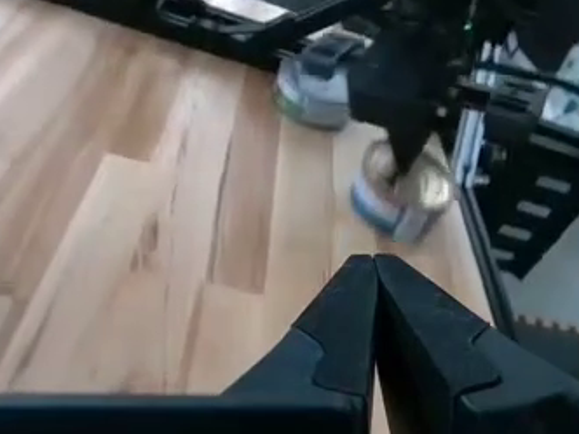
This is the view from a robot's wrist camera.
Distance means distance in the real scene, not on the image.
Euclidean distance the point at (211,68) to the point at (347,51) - 7.3 inches
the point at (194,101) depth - 20.4 inches
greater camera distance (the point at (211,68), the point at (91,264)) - the point at (211,68)
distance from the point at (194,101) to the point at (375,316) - 18.3 inches
